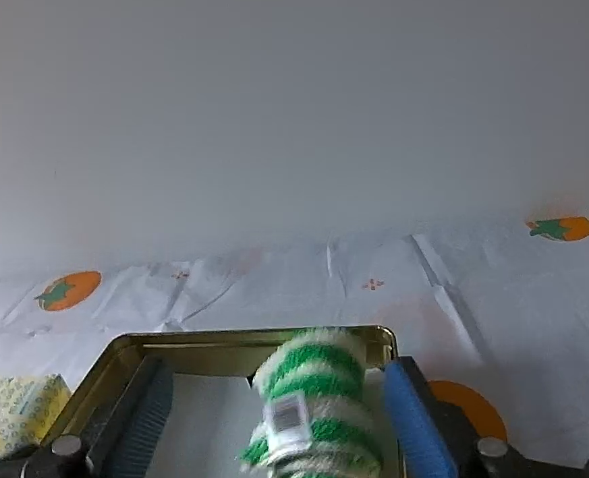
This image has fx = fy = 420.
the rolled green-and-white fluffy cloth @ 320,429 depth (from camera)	0.169 m.
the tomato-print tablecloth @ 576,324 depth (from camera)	0.273 m.
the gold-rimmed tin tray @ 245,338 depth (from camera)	0.266 m.
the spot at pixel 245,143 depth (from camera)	0.428 m.
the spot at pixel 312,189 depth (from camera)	0.445 m.
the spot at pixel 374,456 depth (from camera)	0.166 m.
